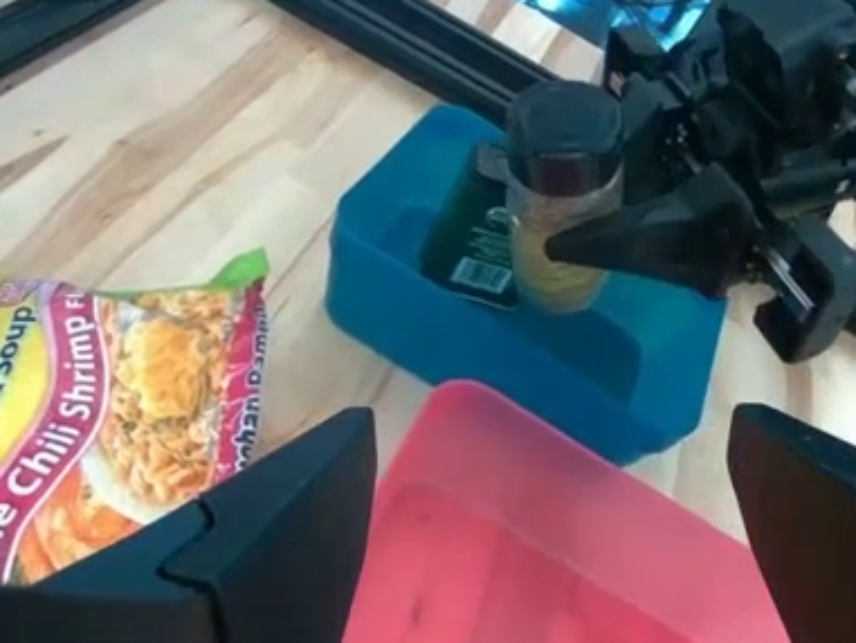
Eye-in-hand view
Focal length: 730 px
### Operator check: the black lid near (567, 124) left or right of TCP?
Going by the photo, right.

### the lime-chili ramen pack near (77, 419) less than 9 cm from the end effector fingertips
No

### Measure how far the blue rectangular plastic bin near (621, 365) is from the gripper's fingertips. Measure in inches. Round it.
Approximately 12 in.

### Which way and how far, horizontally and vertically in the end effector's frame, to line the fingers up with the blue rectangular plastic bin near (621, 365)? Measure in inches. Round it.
You'd move 2 in to the right and 5 in down.

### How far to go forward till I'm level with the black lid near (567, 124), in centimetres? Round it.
Approx. 19 cm.

